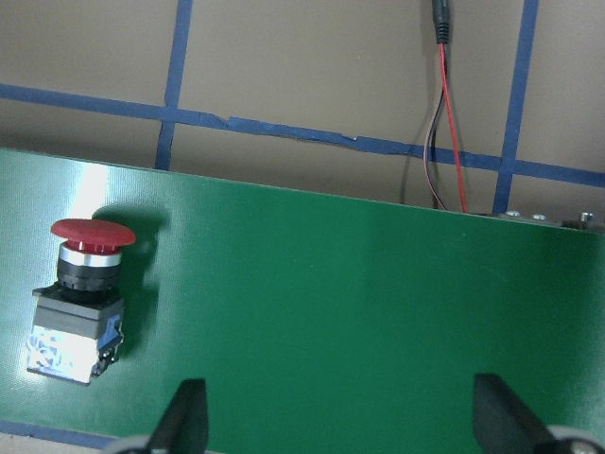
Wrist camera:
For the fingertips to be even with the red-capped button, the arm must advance 0.059 m.
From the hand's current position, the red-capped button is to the left.
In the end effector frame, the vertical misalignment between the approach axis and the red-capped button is 0.047 m up.
